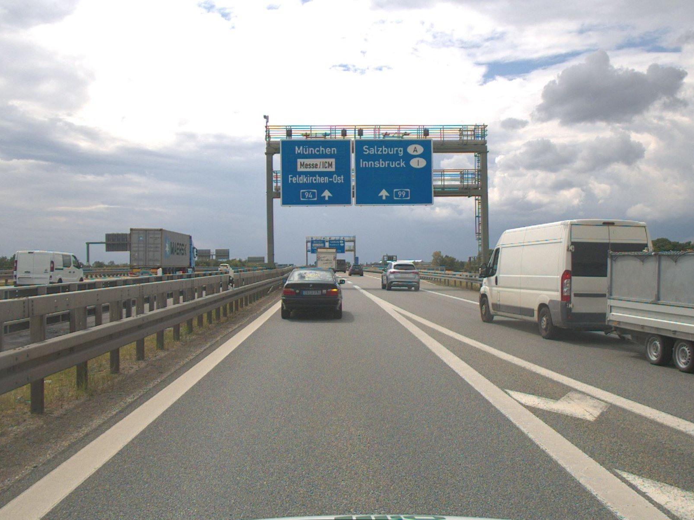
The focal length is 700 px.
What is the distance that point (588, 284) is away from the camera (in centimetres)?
1362

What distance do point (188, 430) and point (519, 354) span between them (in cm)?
697

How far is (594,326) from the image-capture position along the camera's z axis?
533 inches

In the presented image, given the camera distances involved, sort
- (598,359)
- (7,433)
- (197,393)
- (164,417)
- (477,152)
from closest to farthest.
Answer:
(7,433) → (164,417) → (197,393) → (598,359) → (477,152)

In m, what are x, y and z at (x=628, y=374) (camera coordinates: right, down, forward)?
(4.07, 1.57, 10.09)

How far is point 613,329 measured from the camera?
13.6m

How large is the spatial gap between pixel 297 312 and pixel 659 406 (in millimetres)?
11454

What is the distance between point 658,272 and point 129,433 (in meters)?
8.68

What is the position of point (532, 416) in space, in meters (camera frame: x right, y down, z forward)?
(1.87, 1.50, 7.05)

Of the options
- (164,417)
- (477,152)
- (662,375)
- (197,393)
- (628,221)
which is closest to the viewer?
(164,417)

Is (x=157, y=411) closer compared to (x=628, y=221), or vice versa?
(x=157, y=411)

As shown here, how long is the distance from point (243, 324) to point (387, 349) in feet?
20.5

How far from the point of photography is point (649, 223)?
45.4ft

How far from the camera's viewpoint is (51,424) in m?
6.90

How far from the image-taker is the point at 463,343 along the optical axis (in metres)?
13.4

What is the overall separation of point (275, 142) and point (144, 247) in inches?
543

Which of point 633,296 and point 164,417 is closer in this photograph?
point 164,417

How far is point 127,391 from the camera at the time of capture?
336 inches

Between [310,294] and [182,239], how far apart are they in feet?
154

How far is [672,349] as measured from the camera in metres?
10.9

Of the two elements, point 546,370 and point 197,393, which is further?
point 546,370

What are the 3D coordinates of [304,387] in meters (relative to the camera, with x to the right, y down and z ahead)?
(-0.53, 1.49, 8.62)

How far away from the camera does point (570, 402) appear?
773 centimetres
